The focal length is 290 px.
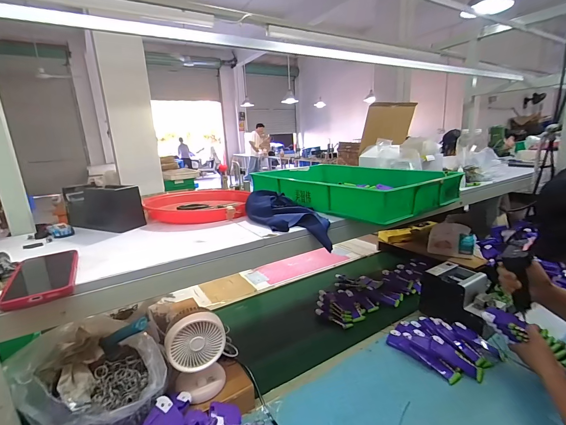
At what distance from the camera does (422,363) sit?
71.1 cm

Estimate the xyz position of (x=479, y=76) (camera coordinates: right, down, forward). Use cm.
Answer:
(114.8, -79.7, 171.6)

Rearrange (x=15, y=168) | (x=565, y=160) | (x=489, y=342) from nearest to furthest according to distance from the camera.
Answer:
(x=15, y=168), (x=489, y=342), (x=565, y=160)

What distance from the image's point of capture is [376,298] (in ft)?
3.300

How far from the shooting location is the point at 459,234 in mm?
1115

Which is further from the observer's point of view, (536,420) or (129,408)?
(536,420)

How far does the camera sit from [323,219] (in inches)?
26.60

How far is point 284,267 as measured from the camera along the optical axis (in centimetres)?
133.0

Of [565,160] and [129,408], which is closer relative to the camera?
[129,408]

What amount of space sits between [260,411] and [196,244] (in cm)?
37.4

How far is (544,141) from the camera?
81.6 cm

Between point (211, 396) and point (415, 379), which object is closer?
point (211, 396)

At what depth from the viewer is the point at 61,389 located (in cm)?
46.6

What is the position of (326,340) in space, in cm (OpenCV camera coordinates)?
(13.3, 39.2, 90.3)

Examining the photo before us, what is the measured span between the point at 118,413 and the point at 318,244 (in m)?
0.447

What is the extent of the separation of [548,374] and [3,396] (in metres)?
0.904

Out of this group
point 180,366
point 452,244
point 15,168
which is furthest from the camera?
point 452,244

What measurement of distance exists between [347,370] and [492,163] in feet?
5.246

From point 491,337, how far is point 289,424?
54.7 centimetres

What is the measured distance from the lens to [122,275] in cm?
46.2

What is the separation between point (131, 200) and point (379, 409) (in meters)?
0.713

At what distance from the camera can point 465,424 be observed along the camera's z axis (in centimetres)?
58.1

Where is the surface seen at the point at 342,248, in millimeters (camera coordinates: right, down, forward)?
(301, 182, 1484)
